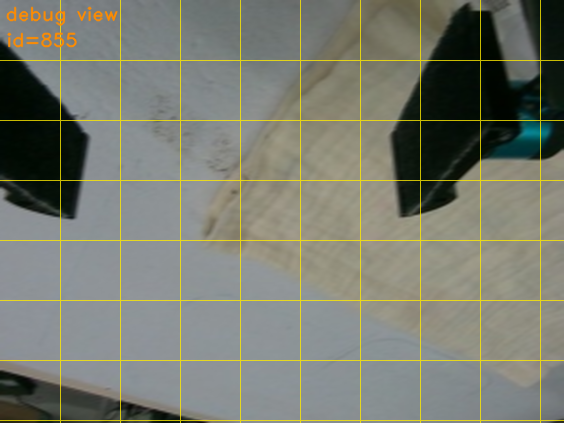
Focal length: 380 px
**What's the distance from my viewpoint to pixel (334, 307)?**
26.1 cm.

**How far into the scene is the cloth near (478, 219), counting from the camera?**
20.3 cm.

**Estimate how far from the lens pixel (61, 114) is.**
8.8 cm.

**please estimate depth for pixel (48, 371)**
33.4 cm.

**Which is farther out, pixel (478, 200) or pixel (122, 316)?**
Pixel (122, 316).

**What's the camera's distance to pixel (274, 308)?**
26.3 cm.

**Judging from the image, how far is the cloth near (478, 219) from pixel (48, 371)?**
36.3 cm.

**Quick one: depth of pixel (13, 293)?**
25.6 cm.

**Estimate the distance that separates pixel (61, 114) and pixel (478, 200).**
18.5 cm.

